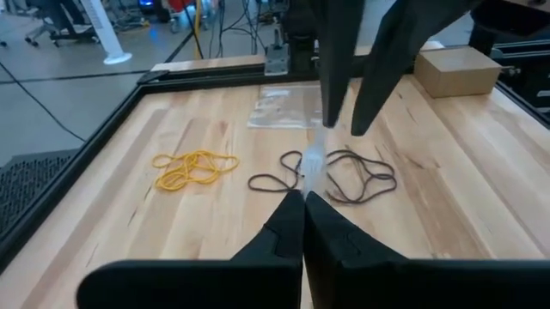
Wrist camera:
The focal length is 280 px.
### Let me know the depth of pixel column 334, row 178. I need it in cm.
37.9 centimeters

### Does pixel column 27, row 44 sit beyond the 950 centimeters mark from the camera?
Nope

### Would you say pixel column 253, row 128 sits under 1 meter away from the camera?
Yep

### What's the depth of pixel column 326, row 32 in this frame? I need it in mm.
109 millimeters

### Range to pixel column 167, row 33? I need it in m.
3.666 meters

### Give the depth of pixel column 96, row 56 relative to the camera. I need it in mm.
3240 millimeters

